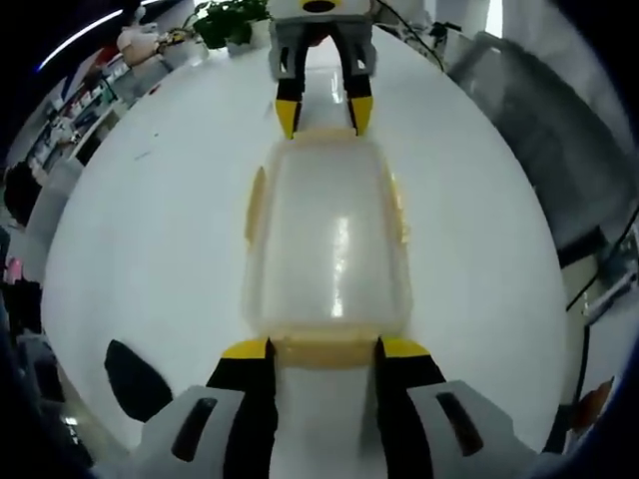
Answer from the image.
Question: Can the camera see the yellow end latch right now? (yes/no)
Answer: Yes.

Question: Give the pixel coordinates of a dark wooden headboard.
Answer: No dark wooden headboard in view.

Question: Is there a white table in view? (yes/no)
Answer: Yes.

